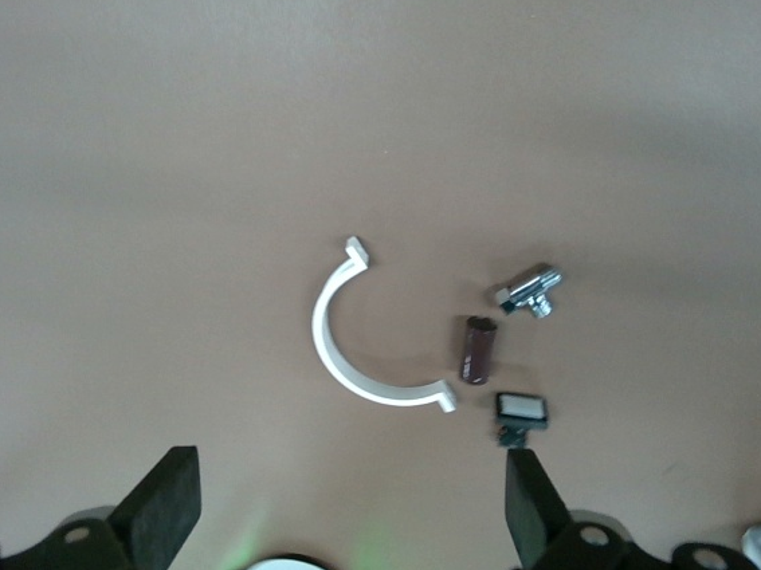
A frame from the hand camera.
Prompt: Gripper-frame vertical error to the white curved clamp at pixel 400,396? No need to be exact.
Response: 0.09 meters down.

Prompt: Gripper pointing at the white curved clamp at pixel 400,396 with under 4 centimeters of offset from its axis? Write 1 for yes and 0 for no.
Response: 0

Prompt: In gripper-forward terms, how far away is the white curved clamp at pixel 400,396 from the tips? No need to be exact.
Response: 0.36 meters.

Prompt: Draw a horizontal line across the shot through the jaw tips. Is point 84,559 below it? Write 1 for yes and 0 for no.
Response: 1.

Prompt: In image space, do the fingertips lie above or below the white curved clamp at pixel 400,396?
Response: Below.

